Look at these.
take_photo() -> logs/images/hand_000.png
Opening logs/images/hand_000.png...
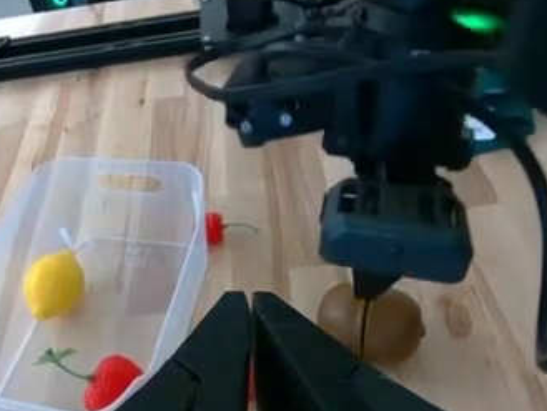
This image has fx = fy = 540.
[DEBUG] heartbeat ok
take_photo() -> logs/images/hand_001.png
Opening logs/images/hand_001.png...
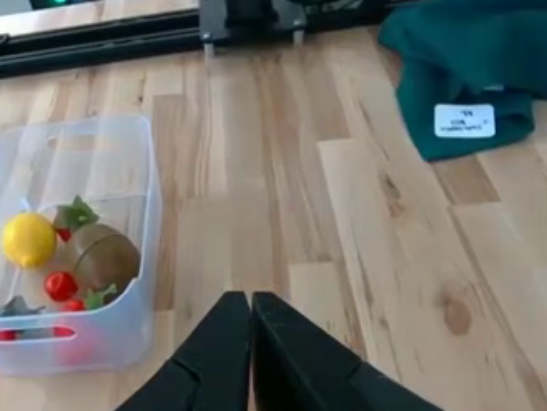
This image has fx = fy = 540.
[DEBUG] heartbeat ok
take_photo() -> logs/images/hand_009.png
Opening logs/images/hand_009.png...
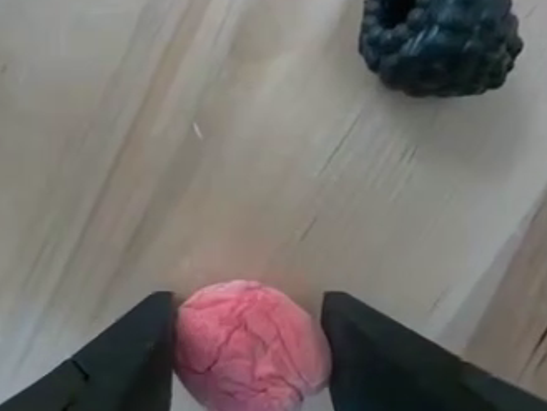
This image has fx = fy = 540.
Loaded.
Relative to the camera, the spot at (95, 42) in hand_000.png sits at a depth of 70.1 cm.
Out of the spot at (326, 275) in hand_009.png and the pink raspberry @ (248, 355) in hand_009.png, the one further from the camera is the spot at (326, 275) in hand_009.png.
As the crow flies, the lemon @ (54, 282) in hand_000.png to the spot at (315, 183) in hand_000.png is 24.0 cm.
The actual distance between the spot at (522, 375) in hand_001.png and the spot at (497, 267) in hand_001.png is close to 8.7 cm.
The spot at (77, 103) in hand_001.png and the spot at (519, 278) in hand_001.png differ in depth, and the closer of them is the spot at (519, 278) in hand_001.png.
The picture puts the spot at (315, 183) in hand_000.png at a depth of 49.5 cm.
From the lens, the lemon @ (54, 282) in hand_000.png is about 39.6 cm away.
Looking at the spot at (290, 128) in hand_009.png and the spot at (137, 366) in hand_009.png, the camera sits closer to the spot at (137, 366) in hand_009.png.
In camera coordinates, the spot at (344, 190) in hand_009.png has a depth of 10.7 cm.
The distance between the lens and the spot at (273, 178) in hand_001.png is 50.0 cm.
